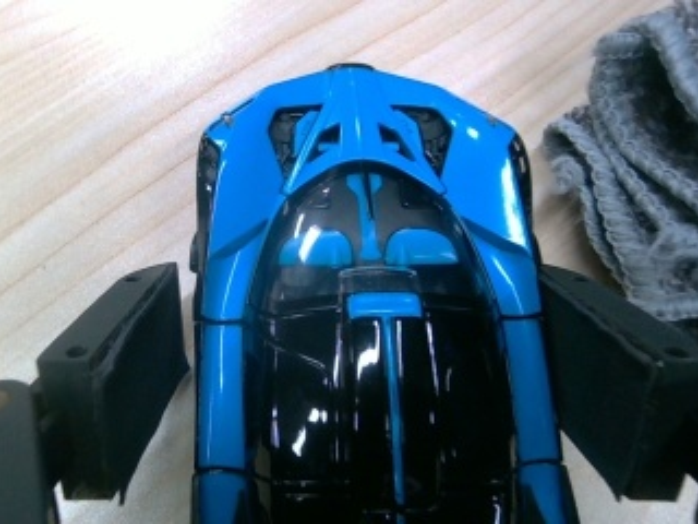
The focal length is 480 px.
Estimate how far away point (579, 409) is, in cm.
7.3
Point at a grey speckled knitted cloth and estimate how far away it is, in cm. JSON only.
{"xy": [655, 151], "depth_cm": 10.4}
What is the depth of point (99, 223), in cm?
11.5
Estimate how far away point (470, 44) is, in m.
0.134
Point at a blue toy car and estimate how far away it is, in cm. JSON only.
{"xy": [376, 420], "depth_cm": 6.5}
